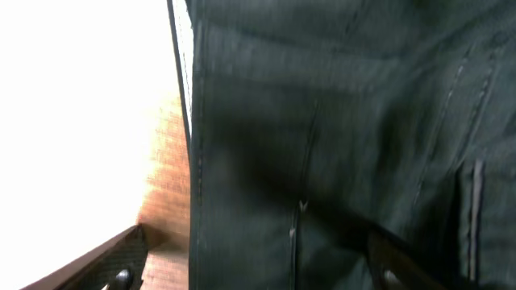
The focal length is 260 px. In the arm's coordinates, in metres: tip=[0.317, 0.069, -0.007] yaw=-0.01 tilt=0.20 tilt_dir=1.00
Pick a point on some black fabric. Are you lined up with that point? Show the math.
Black fabric: pixel (353, 108)
Spot straight below the gripper: (255, 236)
Gap right in the picture ~ 0.033 m
Gap up in the picture ~ 0.047 m
Picture right, in the arm's axes = (cos(yaw), sin(yaw)) = (cos(-0.01), sin(-0.01)) = (1.000, -0.010)
Picture up, in the arm's axes = (-sin(yaw), cos(yaw)) = (0.010, 1.000)
Move = gap right * picture right + gap up * picture up = 0.033 * (1.000, -0.010) + 0.047 * (0.010, 1.000) = (0.033, 0.047) m
New position = tip + move = (0.317, 0.069) + (0.033, 0.047) = (0.350, 0.116) m
Length of the move = sqrt(0.033**2 + 0.047**2) = 0.057 m
Lined up (within 0.02 m)? 0.057 >= 0.02, so no
